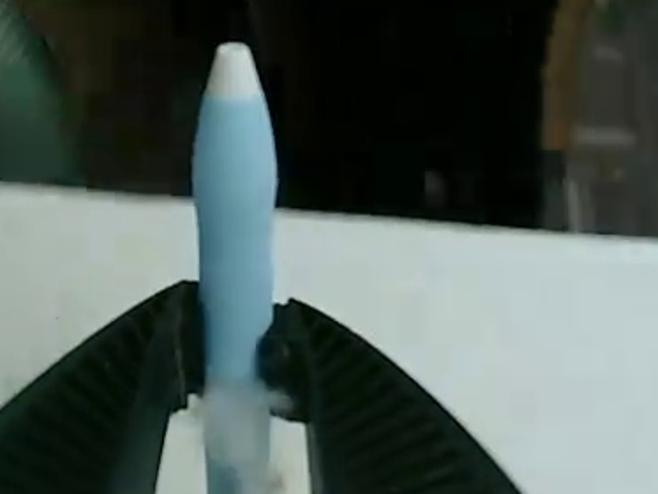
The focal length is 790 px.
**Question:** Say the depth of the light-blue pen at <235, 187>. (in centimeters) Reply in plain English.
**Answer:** I'd say 12.4 cm.

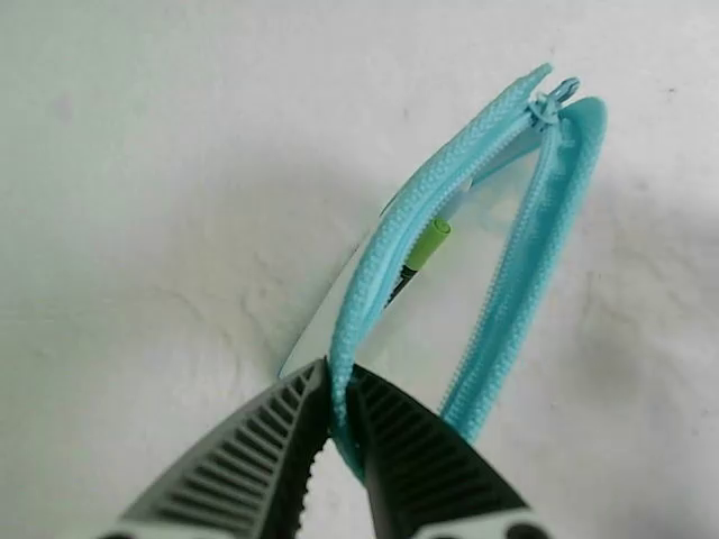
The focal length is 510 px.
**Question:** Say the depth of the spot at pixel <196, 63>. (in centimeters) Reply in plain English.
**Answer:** I'd say 36.3 cm.

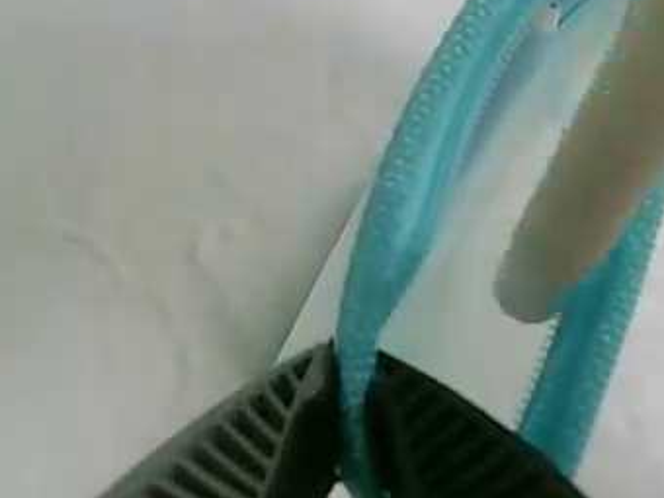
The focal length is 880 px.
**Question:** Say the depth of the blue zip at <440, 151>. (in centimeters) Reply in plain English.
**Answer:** I'd say 12.9 cm.

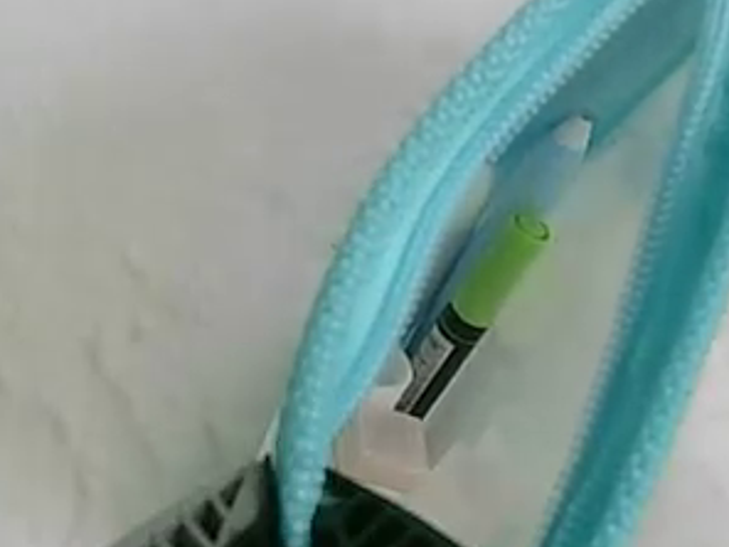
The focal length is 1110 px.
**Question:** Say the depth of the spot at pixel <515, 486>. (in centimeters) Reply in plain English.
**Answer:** I'd say 31.6 cm.

